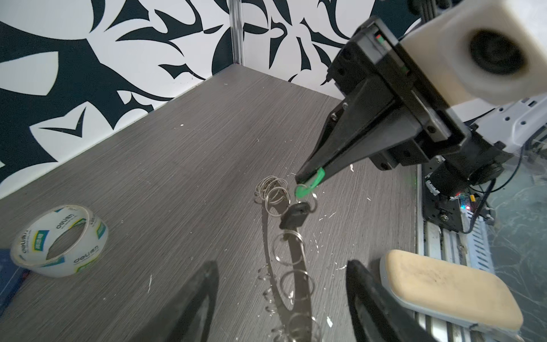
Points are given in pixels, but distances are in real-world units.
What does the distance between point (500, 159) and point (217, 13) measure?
0.844m

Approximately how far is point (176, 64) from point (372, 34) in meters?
0.648

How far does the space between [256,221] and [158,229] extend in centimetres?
17.3

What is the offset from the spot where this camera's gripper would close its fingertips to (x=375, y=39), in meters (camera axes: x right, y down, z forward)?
(0.060, -0.123, 0.025)

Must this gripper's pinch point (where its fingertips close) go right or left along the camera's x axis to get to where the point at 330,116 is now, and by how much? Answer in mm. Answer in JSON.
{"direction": "right", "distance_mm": 44}

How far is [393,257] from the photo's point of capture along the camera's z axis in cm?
29.9

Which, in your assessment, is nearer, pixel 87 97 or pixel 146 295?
pixel 146 295

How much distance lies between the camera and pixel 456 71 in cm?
7.8

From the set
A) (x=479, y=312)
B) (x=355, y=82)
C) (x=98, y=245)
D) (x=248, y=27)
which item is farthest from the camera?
(x=248, y=27)

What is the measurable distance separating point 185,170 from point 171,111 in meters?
0.231

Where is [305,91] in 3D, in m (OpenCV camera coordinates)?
(0.091, -0.244, 0.692)

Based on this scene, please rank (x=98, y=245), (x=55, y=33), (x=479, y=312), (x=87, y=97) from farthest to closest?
(x=87, y=97) → (x=55, y=33) → (x=98, y=245) → (x=479, y=312)

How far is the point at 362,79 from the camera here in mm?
135

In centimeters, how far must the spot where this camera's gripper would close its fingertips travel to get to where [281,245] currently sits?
25.8

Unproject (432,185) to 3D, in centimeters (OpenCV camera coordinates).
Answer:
(34.4, 4.6, 43.2)

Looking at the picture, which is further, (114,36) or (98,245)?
(114,36)

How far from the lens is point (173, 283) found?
0.944 feet

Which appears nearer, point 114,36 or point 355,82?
point 355,82

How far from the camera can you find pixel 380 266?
0.311 metres

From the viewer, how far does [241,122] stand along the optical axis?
54.9 centimetres

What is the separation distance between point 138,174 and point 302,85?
634mm

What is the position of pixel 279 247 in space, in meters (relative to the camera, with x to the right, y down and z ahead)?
(-0.001, 0.137, 0.336)

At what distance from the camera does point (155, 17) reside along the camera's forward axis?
0.501 meters

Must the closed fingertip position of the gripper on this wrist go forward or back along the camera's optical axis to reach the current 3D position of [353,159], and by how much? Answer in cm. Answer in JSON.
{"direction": "forward", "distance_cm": 2.9}

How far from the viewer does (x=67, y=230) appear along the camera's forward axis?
1.056ft

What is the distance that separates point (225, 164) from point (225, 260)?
0.199 m

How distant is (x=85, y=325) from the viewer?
0.251m
